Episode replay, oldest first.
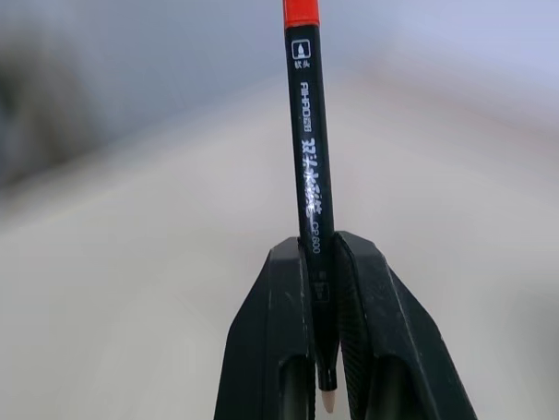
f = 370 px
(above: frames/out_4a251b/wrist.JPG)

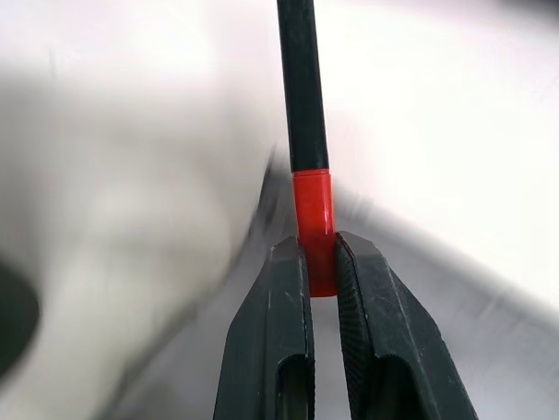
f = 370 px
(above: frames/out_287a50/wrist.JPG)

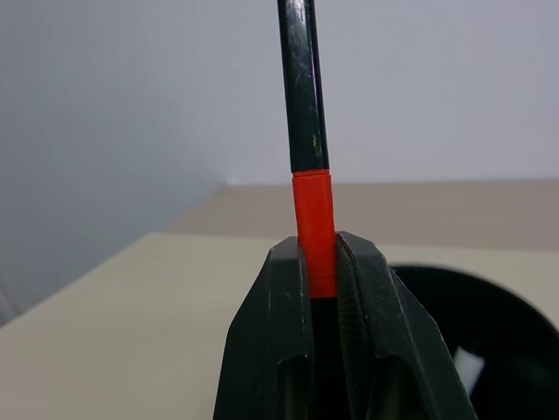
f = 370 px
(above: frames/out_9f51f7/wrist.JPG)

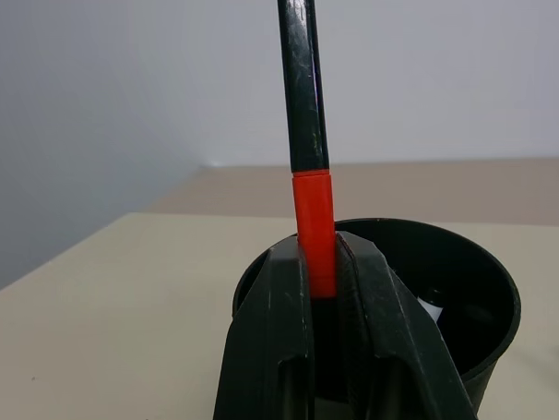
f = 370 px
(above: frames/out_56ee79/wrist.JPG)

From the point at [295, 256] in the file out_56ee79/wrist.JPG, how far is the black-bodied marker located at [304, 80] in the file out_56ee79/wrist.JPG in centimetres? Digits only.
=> 4.4
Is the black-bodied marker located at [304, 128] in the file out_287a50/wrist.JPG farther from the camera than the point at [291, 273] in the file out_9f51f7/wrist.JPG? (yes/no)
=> Yes.
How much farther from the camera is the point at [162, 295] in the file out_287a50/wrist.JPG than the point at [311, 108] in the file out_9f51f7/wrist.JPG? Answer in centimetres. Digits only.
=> 4.8
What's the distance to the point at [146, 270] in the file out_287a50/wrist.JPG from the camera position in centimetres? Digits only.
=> 14.6
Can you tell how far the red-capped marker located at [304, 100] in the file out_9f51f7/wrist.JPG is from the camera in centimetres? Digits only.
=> 9.2
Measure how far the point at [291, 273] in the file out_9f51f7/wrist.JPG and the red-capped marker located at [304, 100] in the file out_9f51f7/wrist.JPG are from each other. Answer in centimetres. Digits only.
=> 4.4
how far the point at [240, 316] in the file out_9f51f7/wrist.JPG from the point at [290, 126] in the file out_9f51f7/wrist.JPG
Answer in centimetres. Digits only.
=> 5.1
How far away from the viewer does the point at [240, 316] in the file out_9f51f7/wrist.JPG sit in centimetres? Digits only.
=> 6.6
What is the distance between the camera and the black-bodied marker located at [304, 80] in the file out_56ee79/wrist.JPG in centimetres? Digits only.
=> 9.1
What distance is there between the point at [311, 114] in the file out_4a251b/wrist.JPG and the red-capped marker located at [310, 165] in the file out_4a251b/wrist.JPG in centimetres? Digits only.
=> 1.4
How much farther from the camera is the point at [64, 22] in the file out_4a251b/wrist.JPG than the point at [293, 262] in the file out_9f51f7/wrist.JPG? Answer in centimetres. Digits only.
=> 71.9
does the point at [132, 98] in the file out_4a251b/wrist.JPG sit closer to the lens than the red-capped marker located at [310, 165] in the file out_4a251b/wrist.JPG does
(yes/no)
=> No.
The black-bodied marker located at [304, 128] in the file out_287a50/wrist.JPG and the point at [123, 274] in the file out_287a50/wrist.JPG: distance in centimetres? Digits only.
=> 9.5
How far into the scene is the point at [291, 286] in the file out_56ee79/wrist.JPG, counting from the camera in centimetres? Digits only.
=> 6.9
